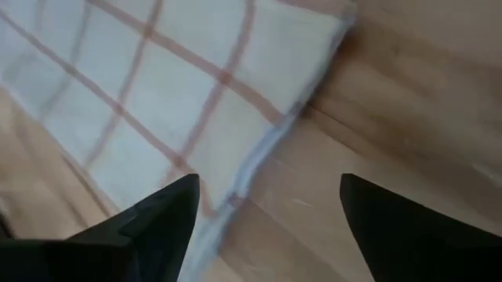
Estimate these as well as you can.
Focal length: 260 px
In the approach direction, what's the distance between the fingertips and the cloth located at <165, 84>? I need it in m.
0.080

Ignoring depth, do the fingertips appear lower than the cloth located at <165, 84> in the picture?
yes

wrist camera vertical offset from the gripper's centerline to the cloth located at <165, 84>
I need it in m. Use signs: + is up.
0.031

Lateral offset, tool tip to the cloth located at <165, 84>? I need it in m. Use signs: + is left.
0.070

